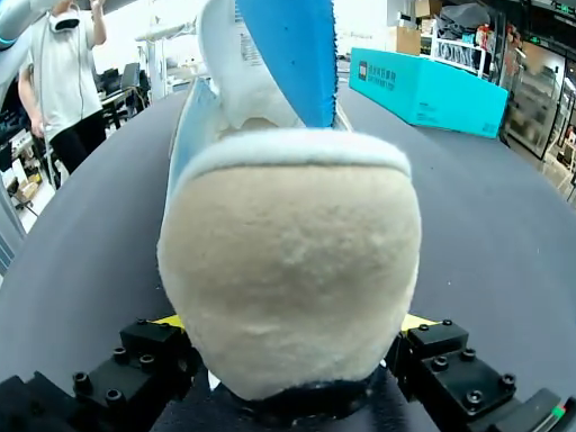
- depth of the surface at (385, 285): 5.2 cm
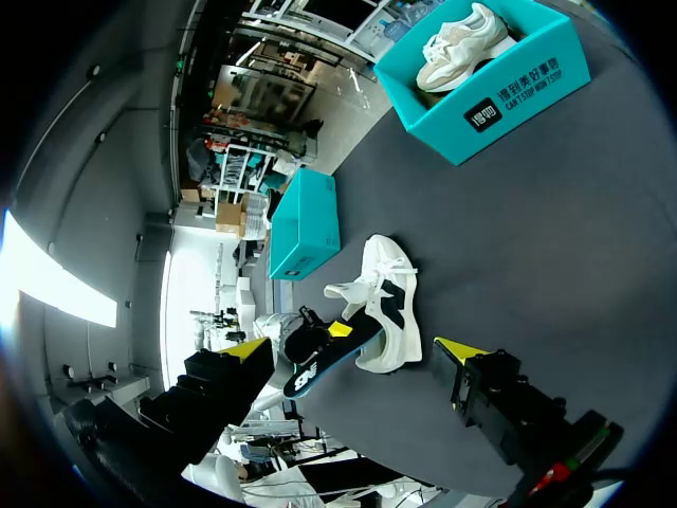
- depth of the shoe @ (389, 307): 40.2 cm
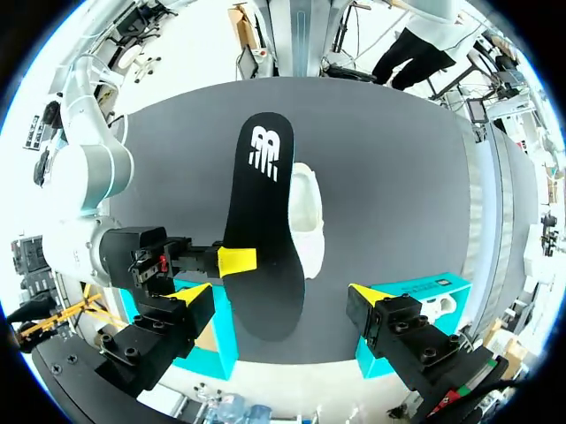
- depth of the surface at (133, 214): 53.2 cm
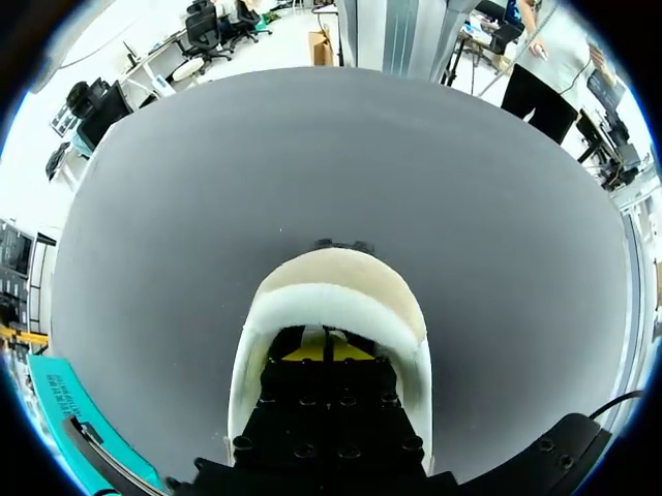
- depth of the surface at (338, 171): 19.3 cm
